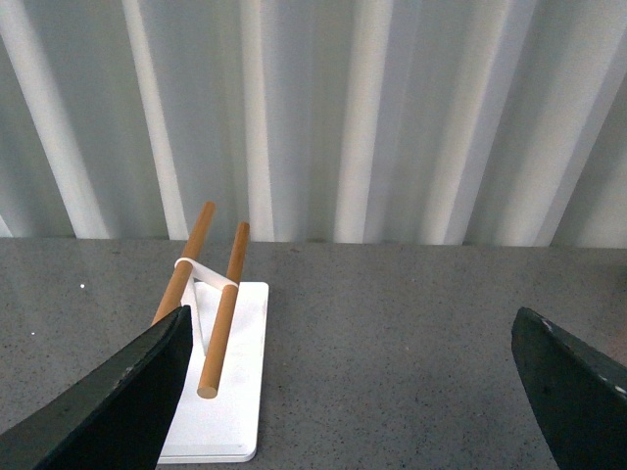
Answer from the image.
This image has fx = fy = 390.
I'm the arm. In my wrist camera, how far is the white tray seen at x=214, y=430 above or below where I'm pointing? Down by 27.2 centimetres.
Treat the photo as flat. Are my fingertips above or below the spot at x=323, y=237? Below.
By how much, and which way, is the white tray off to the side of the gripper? Left by 10.3 centimetres.
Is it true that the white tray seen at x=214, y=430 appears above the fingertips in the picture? No.
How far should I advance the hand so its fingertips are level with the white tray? 15.3 centimetres.
